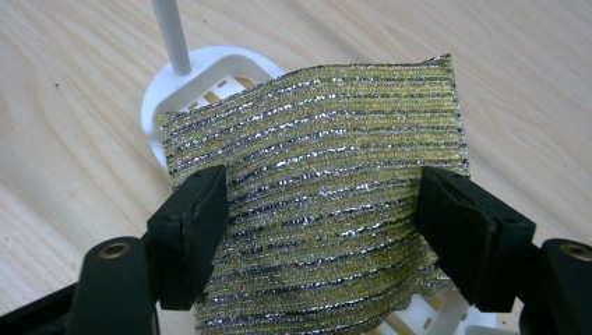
What's the distance from my viewpoint to the spot at pixel <250, 190>?
about 91 mm

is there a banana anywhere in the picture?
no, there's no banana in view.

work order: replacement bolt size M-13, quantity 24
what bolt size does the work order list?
M-13

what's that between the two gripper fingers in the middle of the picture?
it's a sparkly yellow-green cloth with silvery stripes.

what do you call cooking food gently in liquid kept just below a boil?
simmering

camera to the glittery yellow-green scouring cloth at <328, 182> longer than camera to the spot at pixel <464, 105>? (Y/N)
N

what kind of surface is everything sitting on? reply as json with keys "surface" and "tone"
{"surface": "wood grain tabletop", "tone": "light"}

